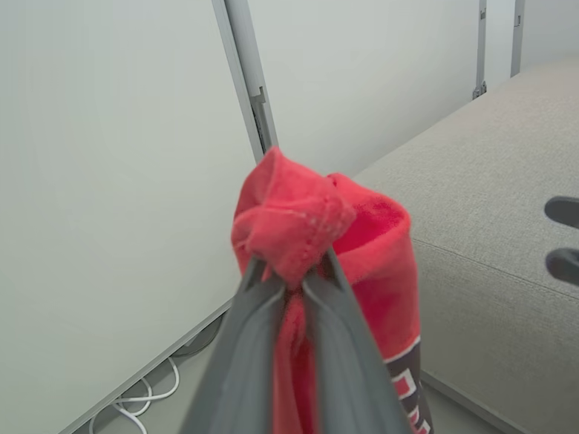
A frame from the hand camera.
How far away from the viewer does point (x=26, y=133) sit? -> 52.3 centimeters
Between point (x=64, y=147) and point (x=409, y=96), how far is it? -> 96.2 centimeters
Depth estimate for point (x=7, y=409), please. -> 59.8 centimeters
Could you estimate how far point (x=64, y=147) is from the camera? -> 56.1 centimeters
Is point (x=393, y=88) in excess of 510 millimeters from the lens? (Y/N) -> Y
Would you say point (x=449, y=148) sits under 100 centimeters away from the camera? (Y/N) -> Y
